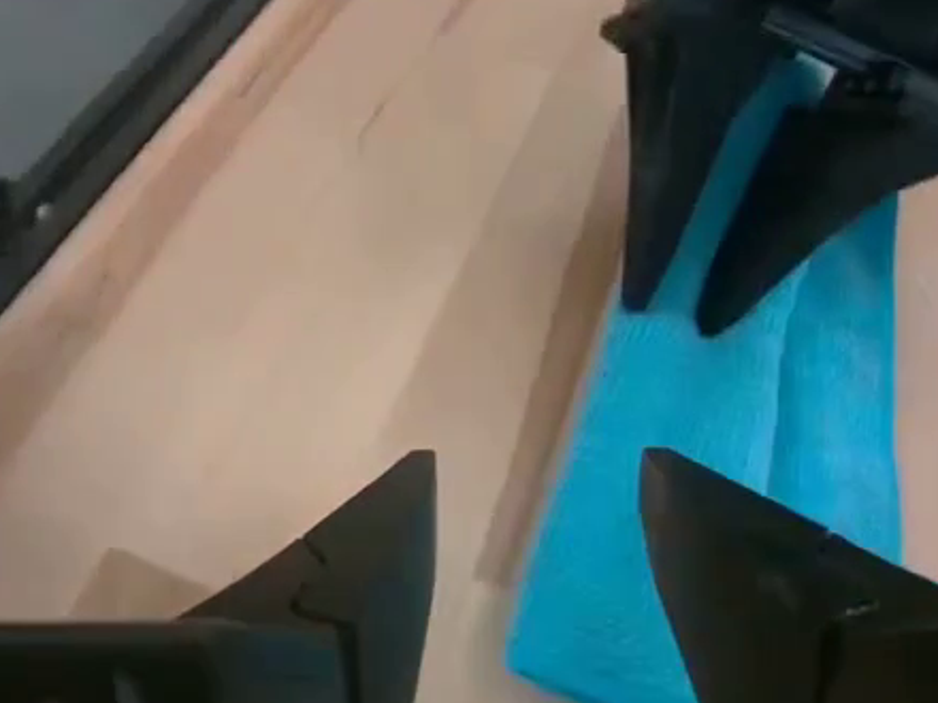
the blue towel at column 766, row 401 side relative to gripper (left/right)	Right.
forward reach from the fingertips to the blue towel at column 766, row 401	8 cm.
